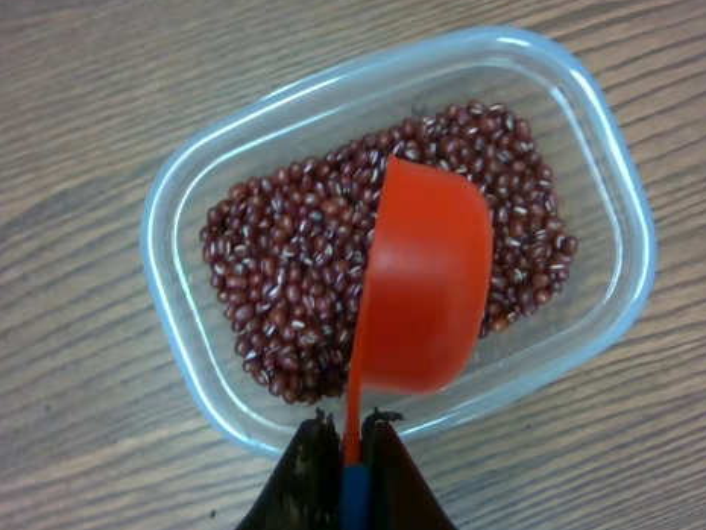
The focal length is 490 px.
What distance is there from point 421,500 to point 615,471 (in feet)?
0.69

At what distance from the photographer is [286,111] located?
0.16 m

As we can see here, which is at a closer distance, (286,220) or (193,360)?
(193,360)

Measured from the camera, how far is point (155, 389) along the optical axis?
22.7 cm

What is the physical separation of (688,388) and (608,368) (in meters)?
0.04

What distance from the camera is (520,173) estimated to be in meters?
0.19

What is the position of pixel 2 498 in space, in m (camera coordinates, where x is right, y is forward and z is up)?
(-0.160, 0.225, -0.107)

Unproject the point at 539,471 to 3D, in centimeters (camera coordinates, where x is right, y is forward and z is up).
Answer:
(8.7, 22.6, -9.6)

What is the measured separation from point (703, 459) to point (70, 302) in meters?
0.30

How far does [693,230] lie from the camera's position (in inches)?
9.09

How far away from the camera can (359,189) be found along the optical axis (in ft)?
0.65

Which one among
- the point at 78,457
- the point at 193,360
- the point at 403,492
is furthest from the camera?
the point at 78,457

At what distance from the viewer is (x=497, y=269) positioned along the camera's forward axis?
19.8 cm

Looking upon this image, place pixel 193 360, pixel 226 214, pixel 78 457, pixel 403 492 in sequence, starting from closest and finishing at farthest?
pixel 403 492, pixel 193 360, pixel 226 214, pixel 78 457

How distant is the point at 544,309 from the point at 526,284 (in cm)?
2.4

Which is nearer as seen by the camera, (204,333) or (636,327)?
(204,333)

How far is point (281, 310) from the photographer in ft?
0.61

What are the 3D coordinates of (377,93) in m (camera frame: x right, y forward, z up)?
(0.008, 0.165, 0.057)

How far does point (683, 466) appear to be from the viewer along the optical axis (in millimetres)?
227

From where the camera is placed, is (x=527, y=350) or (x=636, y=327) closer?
(x=527, y=350)

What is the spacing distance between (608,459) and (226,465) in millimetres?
177

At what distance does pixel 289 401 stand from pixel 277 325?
2.9cm

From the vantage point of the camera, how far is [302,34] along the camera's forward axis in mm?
233
